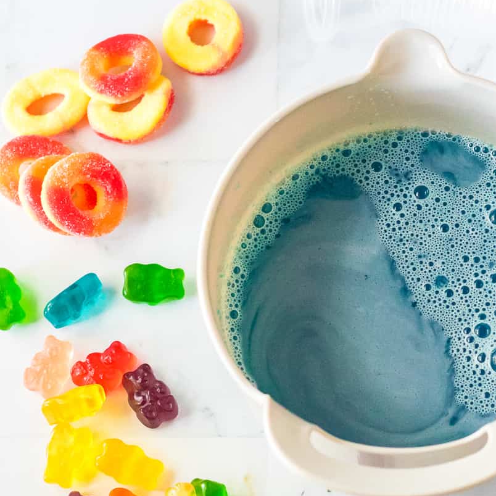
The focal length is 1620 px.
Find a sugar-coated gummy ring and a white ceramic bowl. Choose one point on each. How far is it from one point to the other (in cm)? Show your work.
Sugar-coated gummy ring: pixel (84, 195), depth ~ 71.2 cm
White ceramic bowl: pixel (380, 107), depth ~ 65.0 cm
Offset in the image plane ~ 13.4 cm
Depth offset = 71.2 - 65.0 = 6.2 cm
Straight-line distance = sqrt(offset in the image plane**2 + depth offset**2) = sqrt(13.4**2 + 6.2**2) = 14.8 cm
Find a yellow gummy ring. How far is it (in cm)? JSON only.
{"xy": [198, 49], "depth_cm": 73.0}
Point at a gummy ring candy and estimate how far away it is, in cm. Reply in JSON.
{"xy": [132, 113], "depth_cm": 72.5}
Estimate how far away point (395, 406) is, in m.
0.627
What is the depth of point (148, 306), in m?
0.712
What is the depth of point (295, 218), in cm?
65.0
